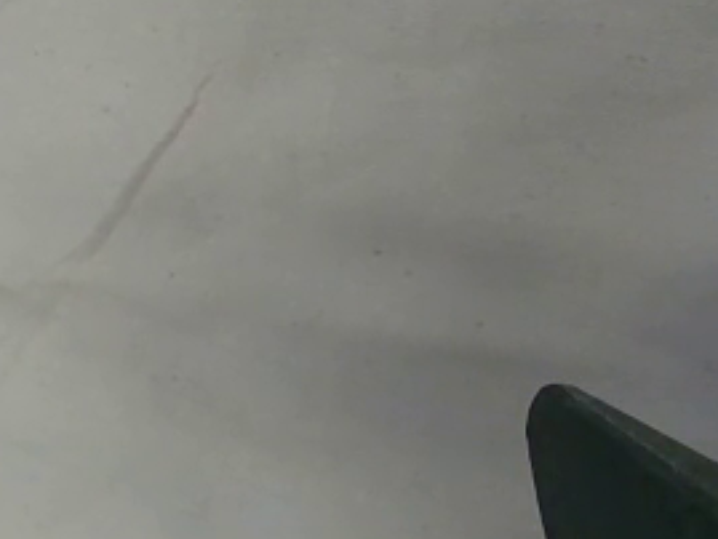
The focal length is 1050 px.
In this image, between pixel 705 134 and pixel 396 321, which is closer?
pixel 705 134

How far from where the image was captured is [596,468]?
0.13 metres

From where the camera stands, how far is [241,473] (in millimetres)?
210

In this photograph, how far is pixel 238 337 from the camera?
0.20 meters

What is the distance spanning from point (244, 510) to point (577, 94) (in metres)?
0.10

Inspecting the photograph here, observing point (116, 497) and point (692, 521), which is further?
point (116, 497)

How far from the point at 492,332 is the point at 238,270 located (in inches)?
1.91

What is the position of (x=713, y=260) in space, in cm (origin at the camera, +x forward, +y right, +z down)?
(16.7, 5.3, -0.1)

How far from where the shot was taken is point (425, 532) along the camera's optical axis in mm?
198

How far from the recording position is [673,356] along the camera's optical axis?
17.3cm

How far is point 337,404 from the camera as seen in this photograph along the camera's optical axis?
0.20 meters

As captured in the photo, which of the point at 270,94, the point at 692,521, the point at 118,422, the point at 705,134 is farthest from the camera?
the point at 118,422

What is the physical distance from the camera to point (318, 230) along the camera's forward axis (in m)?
0.19

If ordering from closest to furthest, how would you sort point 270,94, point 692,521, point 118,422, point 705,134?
point 692,521
point 705,134
point 270,94
point 118,422

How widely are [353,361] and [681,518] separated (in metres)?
0.10

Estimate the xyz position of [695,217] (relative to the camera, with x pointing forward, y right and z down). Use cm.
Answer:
(16.6, 5.0, -0.8)

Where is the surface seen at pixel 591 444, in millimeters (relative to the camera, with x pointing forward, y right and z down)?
(130, 28, 21)

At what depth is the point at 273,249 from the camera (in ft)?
0.63

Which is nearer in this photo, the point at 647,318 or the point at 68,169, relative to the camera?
the point at 647,318

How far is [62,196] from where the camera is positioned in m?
0.21

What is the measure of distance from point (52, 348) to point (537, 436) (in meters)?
0.11

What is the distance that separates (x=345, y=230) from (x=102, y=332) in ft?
0.20
